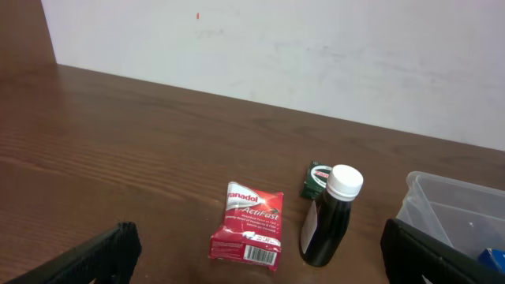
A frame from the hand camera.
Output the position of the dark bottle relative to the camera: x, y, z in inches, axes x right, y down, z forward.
2.7, 2.7, 9.4
